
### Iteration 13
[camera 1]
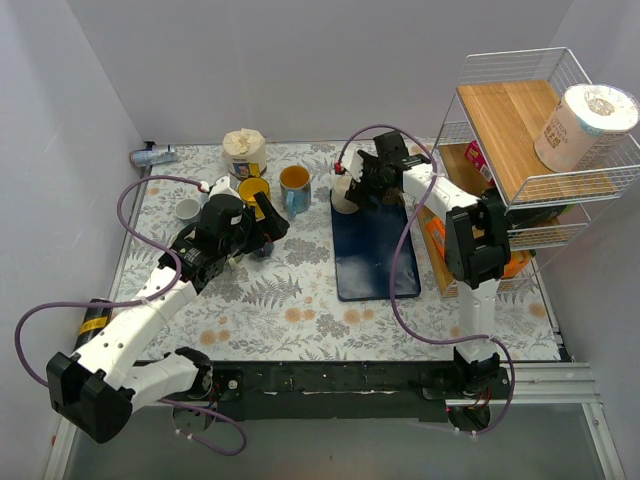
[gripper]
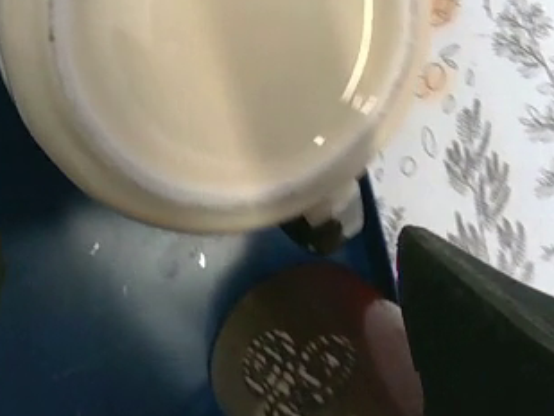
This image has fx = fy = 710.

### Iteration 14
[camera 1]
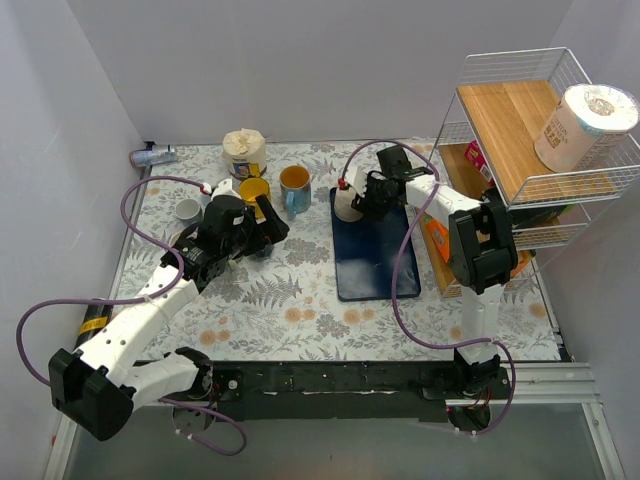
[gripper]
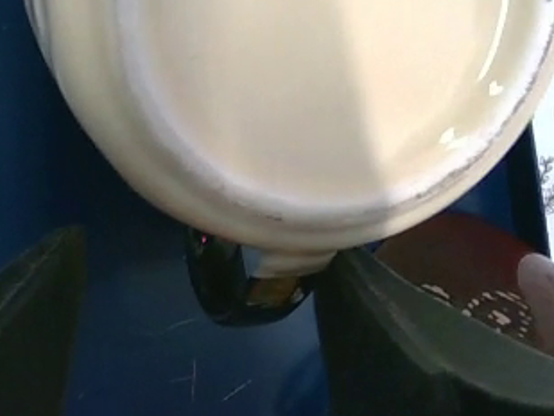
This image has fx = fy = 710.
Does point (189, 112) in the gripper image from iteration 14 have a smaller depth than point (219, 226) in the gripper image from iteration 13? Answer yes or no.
yes
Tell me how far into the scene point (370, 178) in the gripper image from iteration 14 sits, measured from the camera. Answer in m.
roughly 0.11 metres
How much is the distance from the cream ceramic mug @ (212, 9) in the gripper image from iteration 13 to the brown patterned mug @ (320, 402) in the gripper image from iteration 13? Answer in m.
roughly 0.11 metres
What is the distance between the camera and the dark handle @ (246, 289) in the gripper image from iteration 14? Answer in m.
roughly 0.13 metres
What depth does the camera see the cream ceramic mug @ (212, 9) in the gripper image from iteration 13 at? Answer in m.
roughly 0.12 metres
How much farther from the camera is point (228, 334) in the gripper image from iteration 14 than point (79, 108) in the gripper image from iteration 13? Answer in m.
0.09 metres
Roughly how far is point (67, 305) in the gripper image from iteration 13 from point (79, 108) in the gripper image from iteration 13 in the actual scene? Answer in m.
roughly 0.11 metres
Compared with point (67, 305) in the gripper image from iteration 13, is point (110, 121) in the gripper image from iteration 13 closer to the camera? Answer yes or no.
yes
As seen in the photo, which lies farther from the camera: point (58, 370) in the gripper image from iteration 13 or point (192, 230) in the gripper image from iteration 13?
point (58, 370) in the gripper image from iteration 13
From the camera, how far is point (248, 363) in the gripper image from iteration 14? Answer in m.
roughly 0.21 metres
